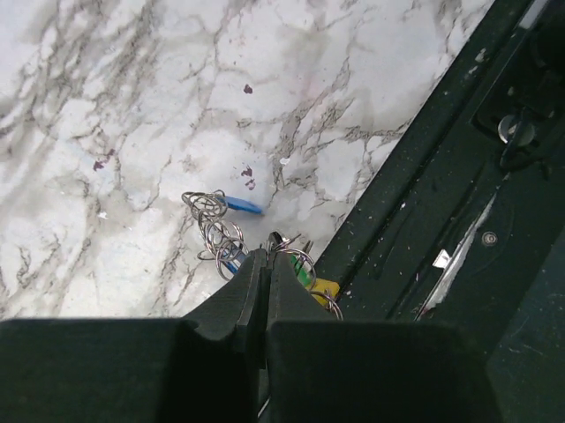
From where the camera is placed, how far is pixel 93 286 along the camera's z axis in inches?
11.51

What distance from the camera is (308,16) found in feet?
1.073

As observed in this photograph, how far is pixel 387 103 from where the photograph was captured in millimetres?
310

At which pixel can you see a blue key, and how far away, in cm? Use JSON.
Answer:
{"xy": [240, 205], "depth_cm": 29.5}

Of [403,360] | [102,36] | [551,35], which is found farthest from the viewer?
[102,36]

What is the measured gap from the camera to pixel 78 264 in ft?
0.971

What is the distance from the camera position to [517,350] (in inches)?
10.67

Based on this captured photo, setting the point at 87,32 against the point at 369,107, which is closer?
the point at 369,107

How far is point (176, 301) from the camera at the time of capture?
28.8 centimetres

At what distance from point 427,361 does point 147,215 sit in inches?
11.82

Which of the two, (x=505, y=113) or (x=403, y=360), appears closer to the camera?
(x=403, y=360)

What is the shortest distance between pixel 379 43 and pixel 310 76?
0.237 feet

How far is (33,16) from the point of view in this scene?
33.7cm

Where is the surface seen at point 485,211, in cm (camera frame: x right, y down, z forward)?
(16.9, -0.4, 28.9)

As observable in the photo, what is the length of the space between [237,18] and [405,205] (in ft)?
0.779

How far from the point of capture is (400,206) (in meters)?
0.297

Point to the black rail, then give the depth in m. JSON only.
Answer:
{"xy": [424, 203], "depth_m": 0.297}

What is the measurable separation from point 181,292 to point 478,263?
248 mm

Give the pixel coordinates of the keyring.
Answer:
[212,227]

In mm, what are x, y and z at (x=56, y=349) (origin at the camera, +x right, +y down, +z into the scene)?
(-22, 13, 32)
